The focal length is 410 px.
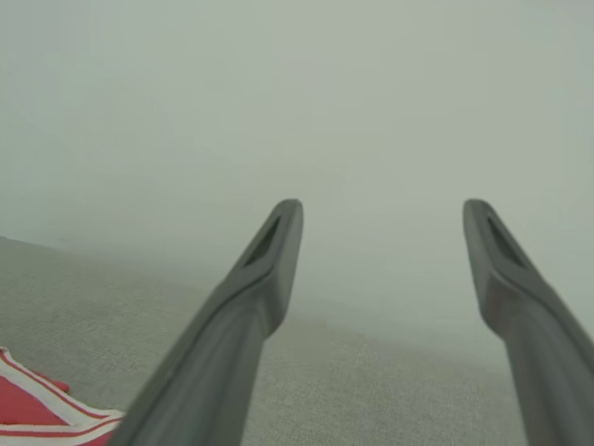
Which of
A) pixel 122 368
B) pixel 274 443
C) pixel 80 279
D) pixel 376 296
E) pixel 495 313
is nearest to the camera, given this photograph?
pixel 495 313

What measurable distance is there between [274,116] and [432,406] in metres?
0.476

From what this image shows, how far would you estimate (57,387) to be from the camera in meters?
0.374

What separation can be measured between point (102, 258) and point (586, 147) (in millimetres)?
891

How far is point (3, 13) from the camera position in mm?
827

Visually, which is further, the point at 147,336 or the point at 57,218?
the point at 57,218

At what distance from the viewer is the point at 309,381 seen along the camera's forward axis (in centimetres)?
40.5

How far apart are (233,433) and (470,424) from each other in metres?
0.365

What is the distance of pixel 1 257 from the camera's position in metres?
0.623

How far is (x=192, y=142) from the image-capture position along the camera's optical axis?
0.737 m

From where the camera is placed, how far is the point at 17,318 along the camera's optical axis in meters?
0.478

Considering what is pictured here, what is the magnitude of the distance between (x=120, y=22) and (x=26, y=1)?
21.6 cm

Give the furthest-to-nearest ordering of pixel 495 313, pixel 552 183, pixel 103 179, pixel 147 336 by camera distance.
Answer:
pixel 103 179
pixel 552 183
pixel 147 336
pixel 495 313

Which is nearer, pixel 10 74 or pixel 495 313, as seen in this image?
pixel 495 313

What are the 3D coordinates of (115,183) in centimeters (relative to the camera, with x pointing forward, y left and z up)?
(83.0, 33.5, 7.6)

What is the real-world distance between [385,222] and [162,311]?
1.089 feet

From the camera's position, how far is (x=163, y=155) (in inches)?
30.22

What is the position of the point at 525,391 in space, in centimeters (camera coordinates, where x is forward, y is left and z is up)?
(6.7, -3.9, -3.0)

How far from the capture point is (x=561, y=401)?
0.057 meters

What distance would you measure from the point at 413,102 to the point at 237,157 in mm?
309

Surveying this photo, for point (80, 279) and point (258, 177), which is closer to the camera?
point (80, 279)

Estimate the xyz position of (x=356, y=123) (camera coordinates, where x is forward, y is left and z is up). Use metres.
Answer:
(0.611, -0.090, 0.153)

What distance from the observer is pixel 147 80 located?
2.427ft
